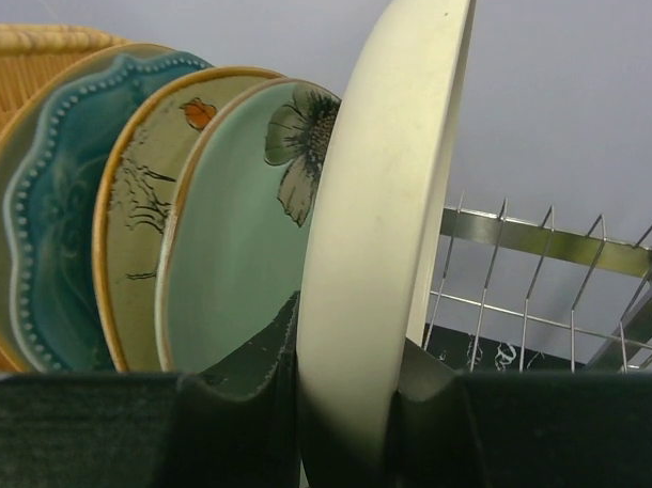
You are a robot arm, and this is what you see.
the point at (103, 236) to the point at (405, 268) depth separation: 2.6 in
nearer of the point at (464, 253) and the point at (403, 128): the point at (403, 128)
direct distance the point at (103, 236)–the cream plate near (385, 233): 4.1 in
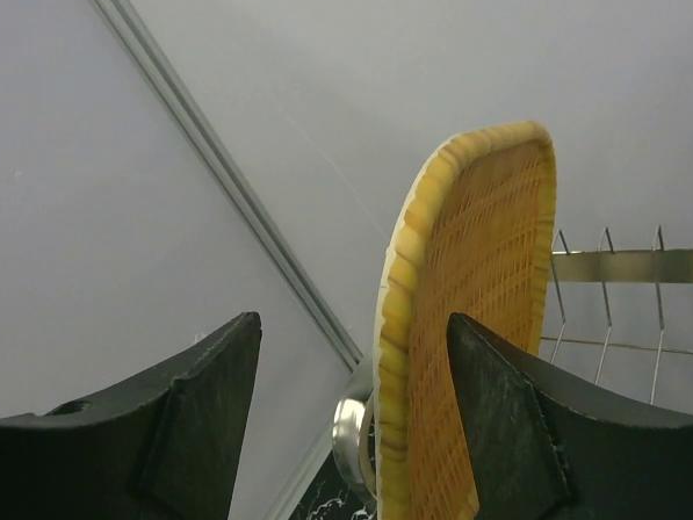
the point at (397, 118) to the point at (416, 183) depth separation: 13.0 in
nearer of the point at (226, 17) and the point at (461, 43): the point at (461, 43)
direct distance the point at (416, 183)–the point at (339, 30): 14.1 in
